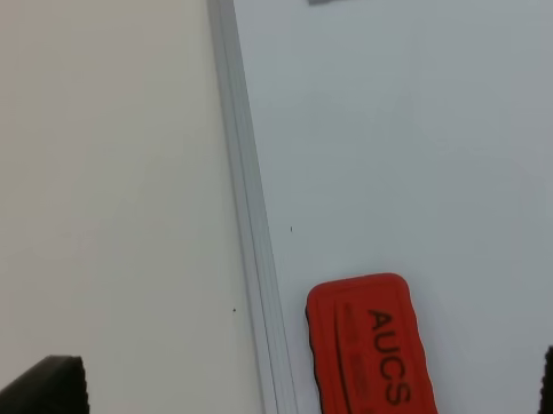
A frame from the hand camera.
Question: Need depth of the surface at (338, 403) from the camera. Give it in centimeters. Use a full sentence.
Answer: The range from the camera to the surface at (338, 403) is 33 centimeters.

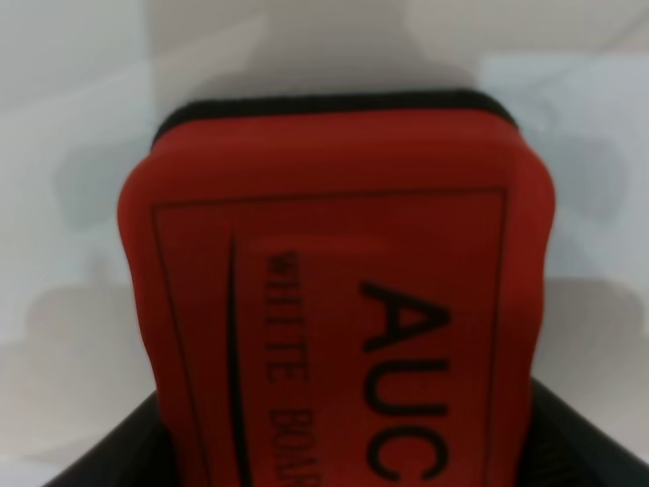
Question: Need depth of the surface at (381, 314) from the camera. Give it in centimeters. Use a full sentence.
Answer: The range from the camera to the surface at (381, 314) is 8 centimeters.

